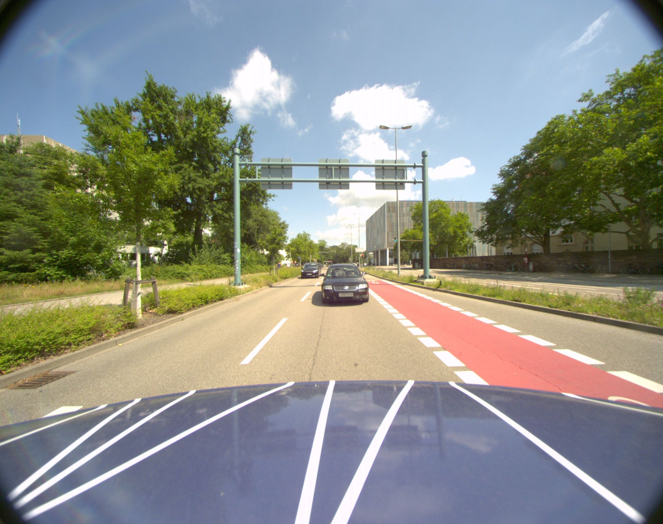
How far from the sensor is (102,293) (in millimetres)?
11270

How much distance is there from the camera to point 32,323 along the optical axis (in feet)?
13.9

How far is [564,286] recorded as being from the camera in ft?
51.2

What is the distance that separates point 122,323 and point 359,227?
48050mm

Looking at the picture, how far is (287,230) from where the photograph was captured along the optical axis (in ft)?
134

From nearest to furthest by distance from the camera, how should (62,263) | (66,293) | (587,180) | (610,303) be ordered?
(610,303) → (66,293) → (62,263) → (587,180)

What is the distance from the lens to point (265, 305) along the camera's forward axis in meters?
9.43

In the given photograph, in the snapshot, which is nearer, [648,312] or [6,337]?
[6,337]

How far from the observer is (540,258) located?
28.4 metres

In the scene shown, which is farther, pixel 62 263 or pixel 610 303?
pixel 62 263

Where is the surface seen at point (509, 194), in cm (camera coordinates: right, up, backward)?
(2315, 911, -3043)

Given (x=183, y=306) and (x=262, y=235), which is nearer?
(x=183, y=306)

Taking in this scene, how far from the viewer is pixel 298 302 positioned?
10.1 meters

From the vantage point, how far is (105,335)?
16.3ft

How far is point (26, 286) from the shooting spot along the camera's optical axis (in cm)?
1173

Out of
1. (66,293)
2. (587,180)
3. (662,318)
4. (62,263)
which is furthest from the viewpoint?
(587,180)

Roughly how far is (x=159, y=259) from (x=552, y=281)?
47011 mm

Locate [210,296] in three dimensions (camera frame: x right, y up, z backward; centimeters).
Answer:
(-462, -121, -875)

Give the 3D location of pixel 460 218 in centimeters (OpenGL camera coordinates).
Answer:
(2806, 1014, -5129)

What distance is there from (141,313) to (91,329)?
5.06 feet

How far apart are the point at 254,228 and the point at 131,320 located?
30794 mm

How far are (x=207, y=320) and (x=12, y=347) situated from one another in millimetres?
3841

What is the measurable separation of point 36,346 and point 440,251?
55.9 metres
